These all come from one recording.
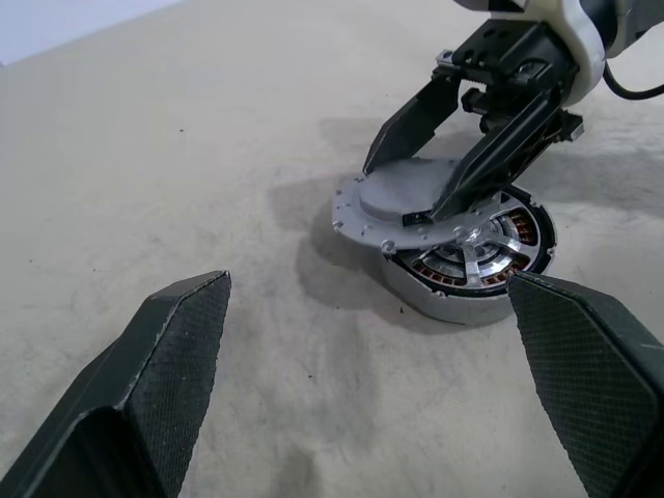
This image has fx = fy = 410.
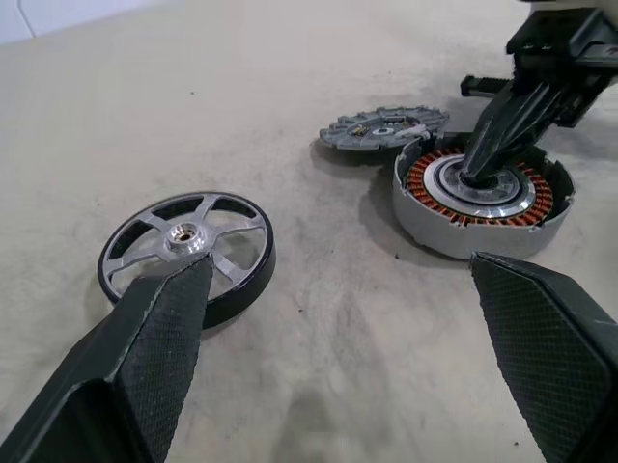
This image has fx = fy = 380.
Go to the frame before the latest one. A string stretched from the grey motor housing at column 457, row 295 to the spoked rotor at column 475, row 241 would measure 3.0 cm.
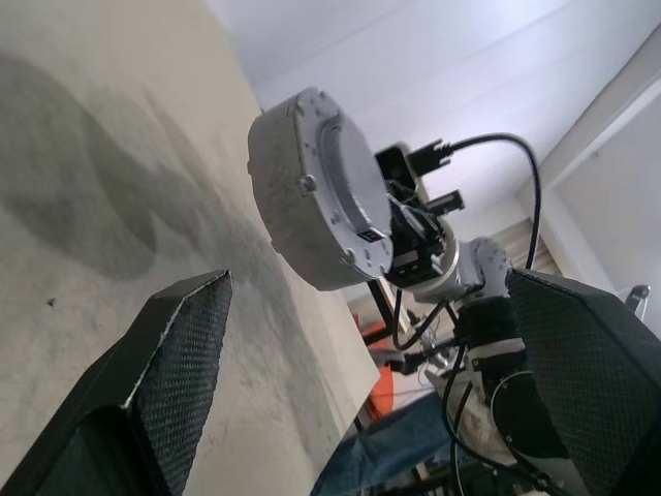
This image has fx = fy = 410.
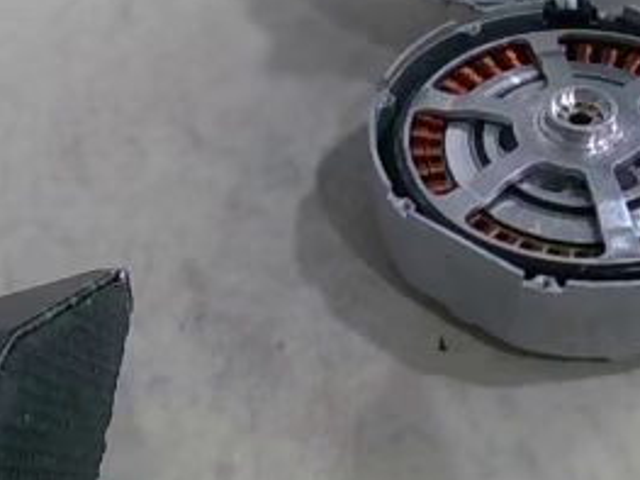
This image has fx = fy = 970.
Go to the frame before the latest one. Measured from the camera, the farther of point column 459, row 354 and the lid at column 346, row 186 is point column 459, row 354.
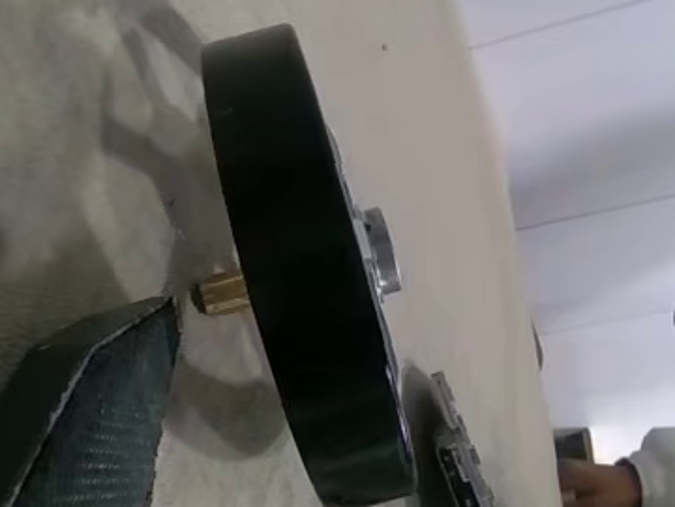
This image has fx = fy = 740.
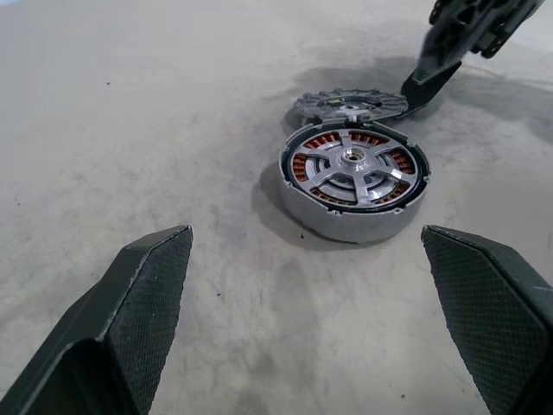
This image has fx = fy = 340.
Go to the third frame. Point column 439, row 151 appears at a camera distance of 30.9 cm.
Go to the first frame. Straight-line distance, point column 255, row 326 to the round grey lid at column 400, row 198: 10.1 cm.
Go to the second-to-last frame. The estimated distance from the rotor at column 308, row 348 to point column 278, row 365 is 0.5 cm.
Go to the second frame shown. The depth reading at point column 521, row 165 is 21.4 cm.
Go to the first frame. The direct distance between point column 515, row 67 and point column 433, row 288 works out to 10.8 cm.
